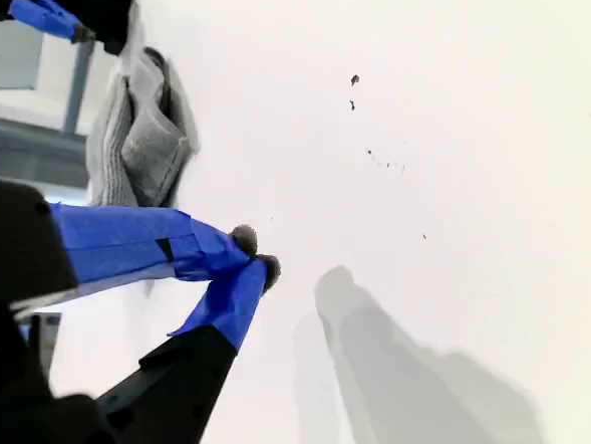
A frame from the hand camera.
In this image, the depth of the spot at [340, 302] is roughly 147 mm.
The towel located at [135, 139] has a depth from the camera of 316 mm.
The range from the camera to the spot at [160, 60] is 379 mm.
